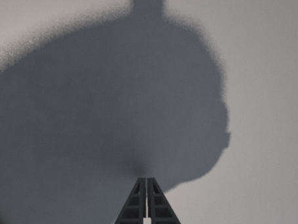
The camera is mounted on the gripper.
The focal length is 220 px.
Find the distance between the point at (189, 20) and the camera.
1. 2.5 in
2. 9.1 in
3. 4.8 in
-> 3
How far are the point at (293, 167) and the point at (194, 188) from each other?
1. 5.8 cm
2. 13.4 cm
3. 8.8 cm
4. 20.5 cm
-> 3
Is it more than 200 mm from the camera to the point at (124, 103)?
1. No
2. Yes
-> 1
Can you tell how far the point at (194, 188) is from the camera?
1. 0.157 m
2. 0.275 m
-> 1
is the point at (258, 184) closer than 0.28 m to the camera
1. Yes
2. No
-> 1
